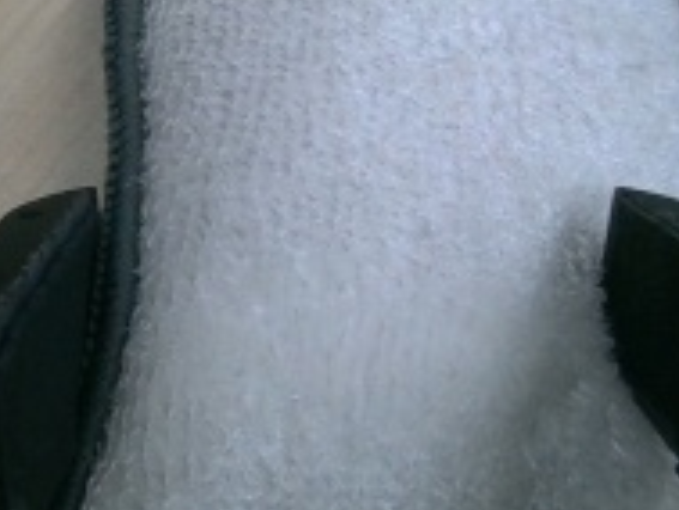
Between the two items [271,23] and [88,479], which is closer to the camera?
[88,479]

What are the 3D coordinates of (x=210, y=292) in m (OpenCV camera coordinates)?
(-0.015, 0.004, 0.089)

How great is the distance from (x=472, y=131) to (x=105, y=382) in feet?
0.184

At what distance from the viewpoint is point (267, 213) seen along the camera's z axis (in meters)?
0.093

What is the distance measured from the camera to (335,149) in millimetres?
98

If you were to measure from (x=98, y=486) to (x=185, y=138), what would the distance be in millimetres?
41

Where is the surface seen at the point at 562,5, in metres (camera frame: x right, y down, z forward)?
(0.035, -0.039, 0.122)

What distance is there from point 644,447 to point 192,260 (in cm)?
5.6

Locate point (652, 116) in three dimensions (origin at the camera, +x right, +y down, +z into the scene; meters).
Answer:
(0.045, -0.020, 0.115)

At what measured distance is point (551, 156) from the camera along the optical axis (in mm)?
106

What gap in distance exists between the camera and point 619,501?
9.0 cm

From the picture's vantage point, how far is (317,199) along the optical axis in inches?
3.74

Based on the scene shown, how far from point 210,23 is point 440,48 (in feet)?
0.107

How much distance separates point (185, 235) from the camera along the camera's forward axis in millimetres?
91

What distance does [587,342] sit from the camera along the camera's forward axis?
3.80 inches

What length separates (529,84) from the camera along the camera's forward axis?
0.111 metres

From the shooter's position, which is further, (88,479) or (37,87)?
(37,87)

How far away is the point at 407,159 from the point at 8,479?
5.9 centimetres

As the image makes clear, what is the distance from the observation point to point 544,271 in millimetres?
99

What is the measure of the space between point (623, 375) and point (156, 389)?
54 mm
